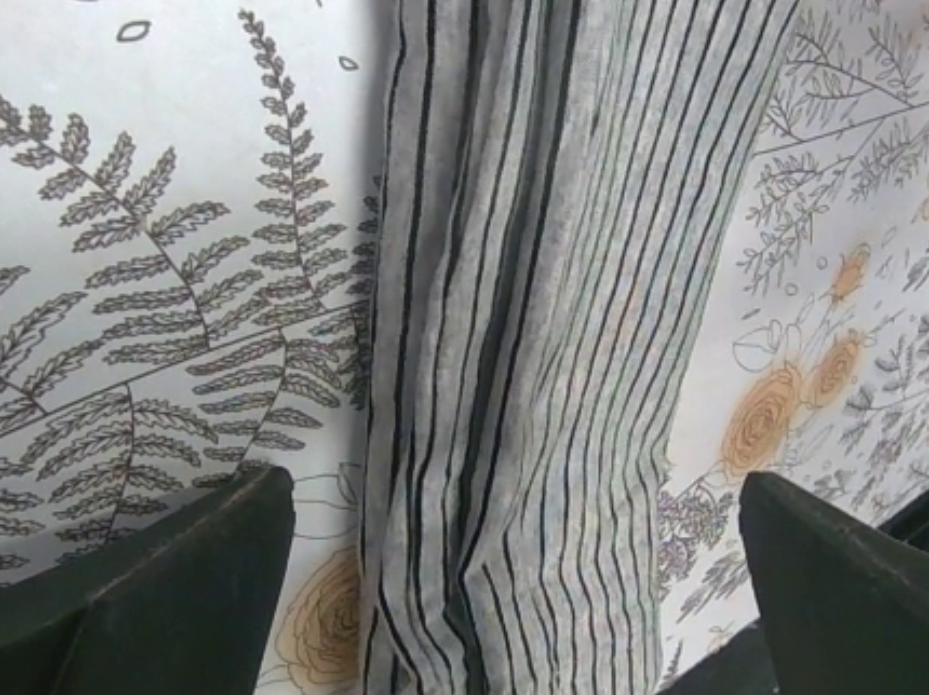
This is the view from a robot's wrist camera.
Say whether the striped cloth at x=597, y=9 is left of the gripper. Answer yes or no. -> no
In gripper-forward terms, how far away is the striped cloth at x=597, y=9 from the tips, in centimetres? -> about 4.0 cm
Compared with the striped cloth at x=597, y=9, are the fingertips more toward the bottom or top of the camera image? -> bottom
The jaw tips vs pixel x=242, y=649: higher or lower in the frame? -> higher
